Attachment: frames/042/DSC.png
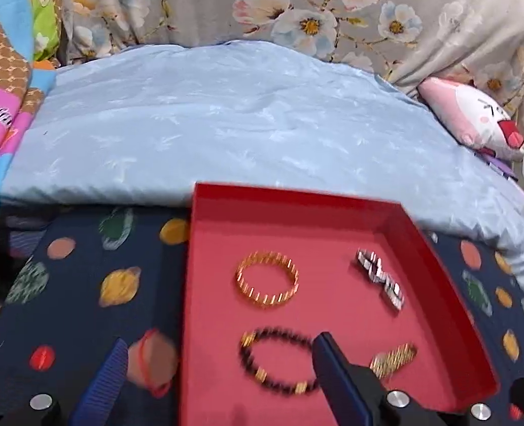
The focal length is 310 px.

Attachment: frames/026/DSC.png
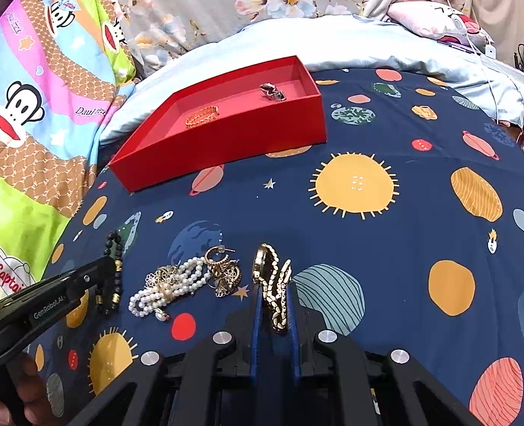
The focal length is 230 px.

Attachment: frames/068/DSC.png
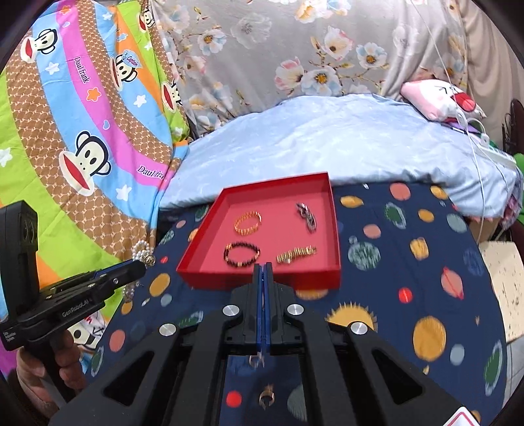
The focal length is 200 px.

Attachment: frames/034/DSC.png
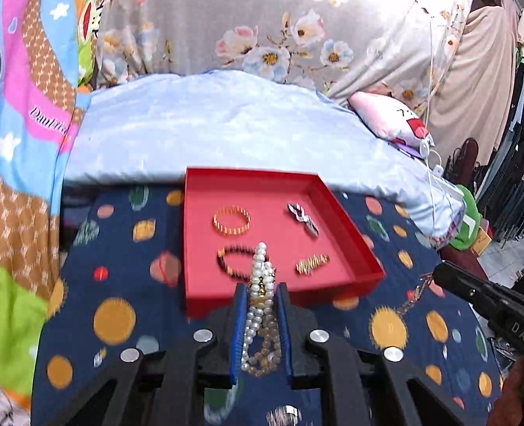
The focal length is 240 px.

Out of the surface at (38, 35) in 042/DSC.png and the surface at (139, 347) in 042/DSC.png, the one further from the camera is the surface at (38, 35) in 042/DSC.png.
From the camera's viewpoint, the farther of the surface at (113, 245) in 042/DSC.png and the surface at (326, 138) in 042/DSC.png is the surface at (326, 138) in 042/DSC.png.
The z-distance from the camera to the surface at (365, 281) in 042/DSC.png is 30.6 centimetres.
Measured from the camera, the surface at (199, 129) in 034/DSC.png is 54.3 centimetres away.
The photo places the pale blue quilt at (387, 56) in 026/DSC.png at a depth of 32.3 centimetres.
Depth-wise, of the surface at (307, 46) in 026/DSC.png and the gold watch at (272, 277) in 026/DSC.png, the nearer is the gold watch at (272, 277) in 026/DSC.png.
